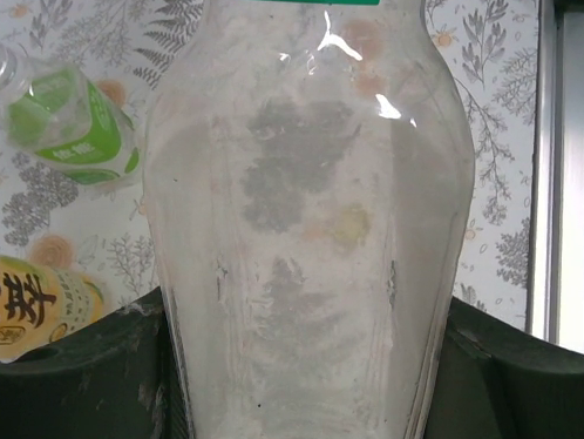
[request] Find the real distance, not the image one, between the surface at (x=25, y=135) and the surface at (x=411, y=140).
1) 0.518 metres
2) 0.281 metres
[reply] 2) 0.281 metres
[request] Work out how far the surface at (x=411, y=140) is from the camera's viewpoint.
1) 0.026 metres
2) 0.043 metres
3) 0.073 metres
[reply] 3) 0.073 metres
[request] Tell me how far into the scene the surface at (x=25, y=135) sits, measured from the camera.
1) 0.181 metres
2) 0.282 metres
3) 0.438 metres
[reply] 2) 0.282 metres
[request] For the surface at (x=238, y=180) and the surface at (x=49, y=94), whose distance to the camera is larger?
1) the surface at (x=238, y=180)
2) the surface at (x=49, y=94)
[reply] 2) the surface at (x=49, y=94)
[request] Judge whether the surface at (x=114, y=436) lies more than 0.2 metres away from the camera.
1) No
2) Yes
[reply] 1) No
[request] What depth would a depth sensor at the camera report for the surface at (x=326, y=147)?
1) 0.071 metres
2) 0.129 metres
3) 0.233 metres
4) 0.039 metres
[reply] 1) 0.071 metres
